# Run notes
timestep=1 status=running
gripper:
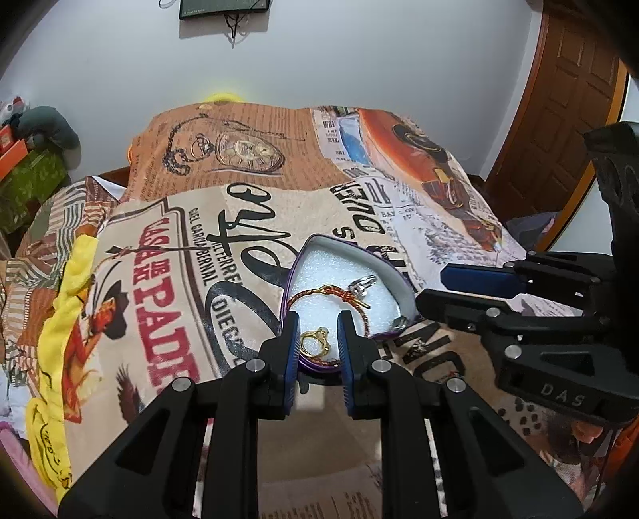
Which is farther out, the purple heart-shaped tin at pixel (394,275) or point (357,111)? Looks like point (357,111).
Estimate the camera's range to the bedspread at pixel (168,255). It's about 20.2 cm away.
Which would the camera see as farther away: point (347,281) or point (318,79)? Point (318,79) is deeper.
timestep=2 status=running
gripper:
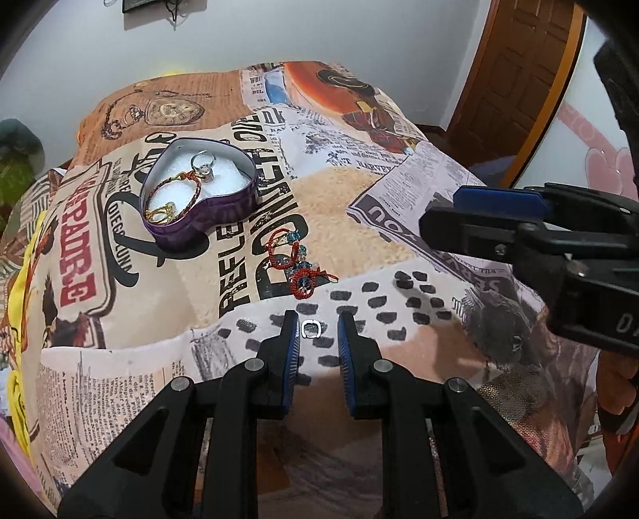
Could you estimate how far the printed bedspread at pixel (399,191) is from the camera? Looks like 23.6 cm.
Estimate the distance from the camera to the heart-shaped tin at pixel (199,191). 16.1 cm, roughly.
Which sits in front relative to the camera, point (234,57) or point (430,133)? point (234,57)
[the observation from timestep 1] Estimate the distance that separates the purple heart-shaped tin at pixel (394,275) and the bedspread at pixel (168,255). About 20.5 cm, straight-line.
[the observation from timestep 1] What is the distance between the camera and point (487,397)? Roughly 13.1 cm from the viewpoint.
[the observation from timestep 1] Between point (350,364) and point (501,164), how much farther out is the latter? Depth difference is 146.5 cm.
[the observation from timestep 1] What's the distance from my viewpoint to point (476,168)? 178.3 cm or so.
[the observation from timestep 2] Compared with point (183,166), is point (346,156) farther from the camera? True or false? true
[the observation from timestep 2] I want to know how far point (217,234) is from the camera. 18.7 cm, roughly.
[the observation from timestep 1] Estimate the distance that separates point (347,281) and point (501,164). Estimated: 218.4 cm.
